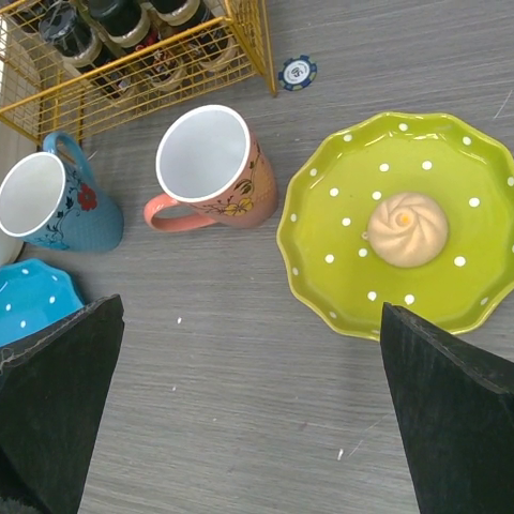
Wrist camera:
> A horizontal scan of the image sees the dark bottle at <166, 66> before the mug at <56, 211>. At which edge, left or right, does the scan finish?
left
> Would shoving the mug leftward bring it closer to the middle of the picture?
no
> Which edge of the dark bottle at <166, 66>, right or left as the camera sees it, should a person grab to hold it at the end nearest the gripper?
right
